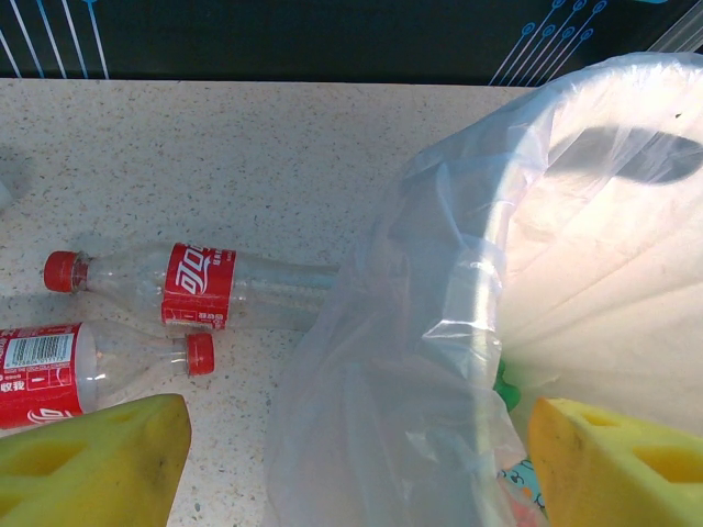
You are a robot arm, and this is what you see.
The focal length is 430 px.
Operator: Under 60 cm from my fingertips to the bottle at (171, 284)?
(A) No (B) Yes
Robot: (B)
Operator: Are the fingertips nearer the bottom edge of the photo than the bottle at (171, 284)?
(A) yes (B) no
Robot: (A)
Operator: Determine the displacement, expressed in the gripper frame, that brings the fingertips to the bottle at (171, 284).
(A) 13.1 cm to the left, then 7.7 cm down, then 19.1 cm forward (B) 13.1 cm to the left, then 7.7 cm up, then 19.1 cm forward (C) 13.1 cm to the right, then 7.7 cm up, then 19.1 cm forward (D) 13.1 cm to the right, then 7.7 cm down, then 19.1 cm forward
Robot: (A)
